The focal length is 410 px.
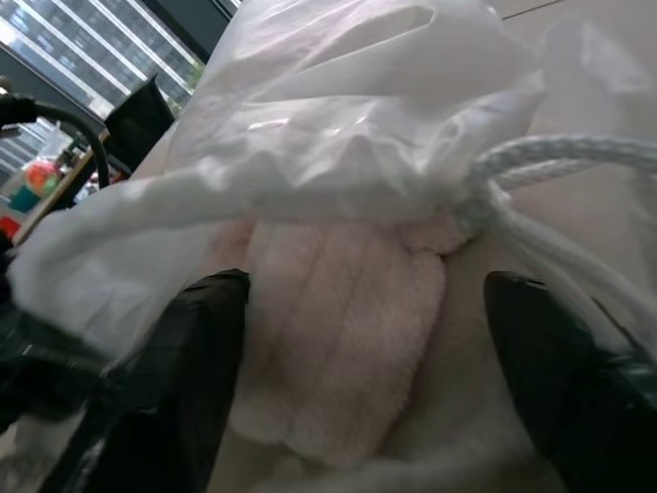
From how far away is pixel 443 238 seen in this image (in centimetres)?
10.2

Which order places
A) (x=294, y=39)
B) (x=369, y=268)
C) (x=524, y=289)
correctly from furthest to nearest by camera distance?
(x=294, y=39) → (x=369, y=268) → (x=524, y=289)

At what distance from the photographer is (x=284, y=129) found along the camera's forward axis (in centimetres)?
9.8

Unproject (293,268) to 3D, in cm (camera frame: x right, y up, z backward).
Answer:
(-0.6, -0.5, -9.4)

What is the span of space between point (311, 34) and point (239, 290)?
102 millimetres

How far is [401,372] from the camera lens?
9.0 centimetres

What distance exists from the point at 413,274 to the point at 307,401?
39mm

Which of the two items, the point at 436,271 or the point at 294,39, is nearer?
the point at 436,271

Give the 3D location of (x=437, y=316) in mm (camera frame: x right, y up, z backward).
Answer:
(29, -18, -101)

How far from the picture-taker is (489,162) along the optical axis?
70mm

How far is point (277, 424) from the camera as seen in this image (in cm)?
9.1

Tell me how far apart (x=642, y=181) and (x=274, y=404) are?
90 mm

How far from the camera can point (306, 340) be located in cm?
9.2

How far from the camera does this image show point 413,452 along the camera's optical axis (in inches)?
3.51

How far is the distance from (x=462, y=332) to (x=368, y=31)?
0.313 feet

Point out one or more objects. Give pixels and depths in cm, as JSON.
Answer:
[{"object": "ribbed towel", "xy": [339, 338], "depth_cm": 9.2}]

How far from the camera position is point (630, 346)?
0.061 meters

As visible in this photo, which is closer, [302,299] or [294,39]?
[302,299]
